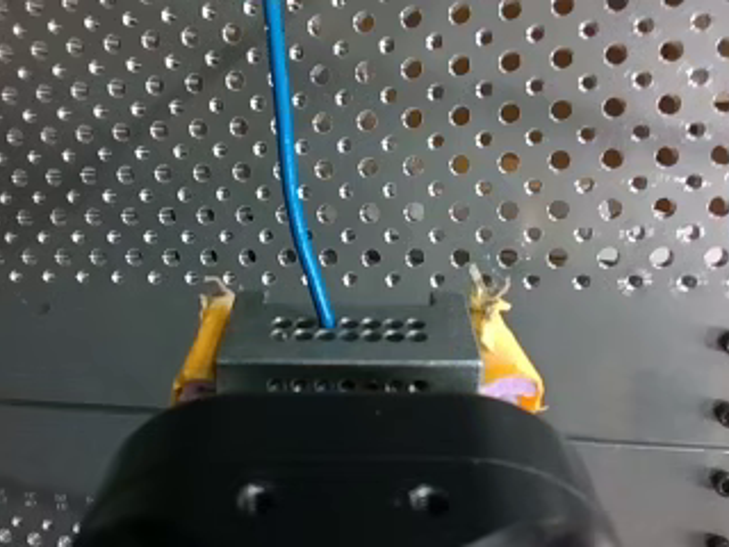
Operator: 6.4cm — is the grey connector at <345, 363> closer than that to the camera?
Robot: No.
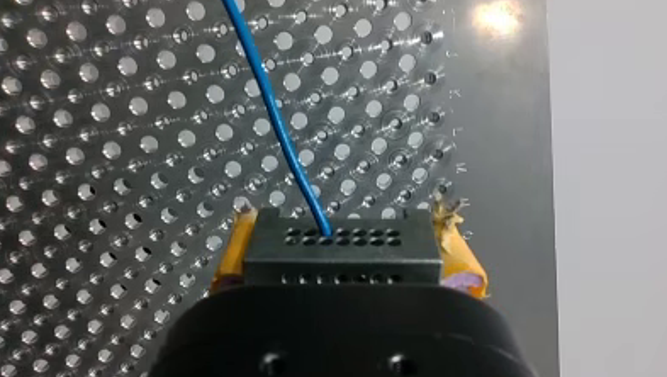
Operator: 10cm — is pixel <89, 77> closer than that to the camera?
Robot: No.
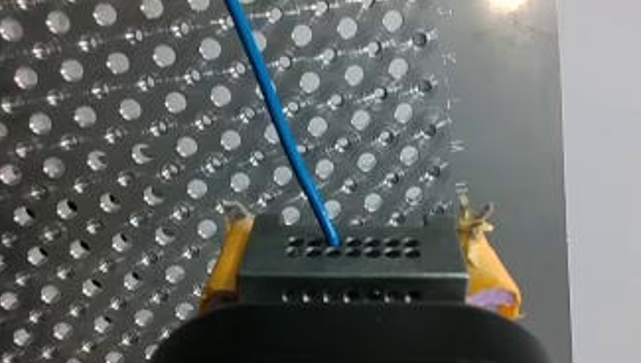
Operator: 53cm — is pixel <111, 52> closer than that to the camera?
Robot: Yes.
